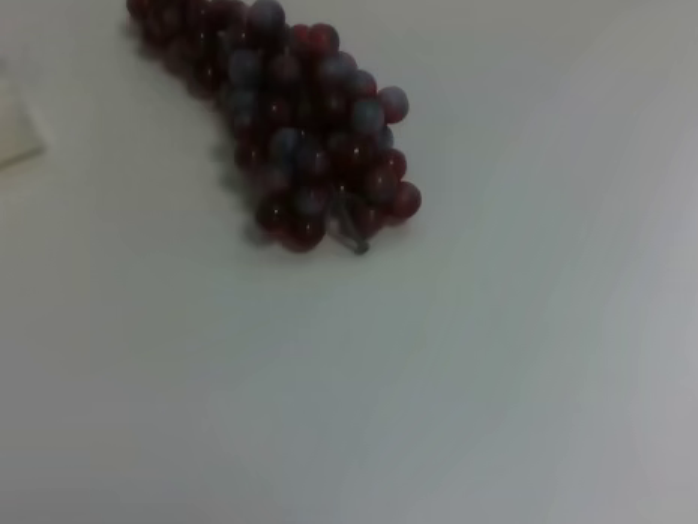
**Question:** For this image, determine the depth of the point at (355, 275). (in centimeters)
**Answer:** about 44.4 centimeters

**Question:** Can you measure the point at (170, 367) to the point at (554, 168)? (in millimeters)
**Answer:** about 216 millimeters

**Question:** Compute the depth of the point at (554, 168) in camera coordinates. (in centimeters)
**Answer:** about 47.3 centimeters

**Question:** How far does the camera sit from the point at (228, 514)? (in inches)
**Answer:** about 14.9 inches

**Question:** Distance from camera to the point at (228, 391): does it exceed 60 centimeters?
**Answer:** no

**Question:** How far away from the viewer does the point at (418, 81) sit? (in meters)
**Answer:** about 0.516 meters

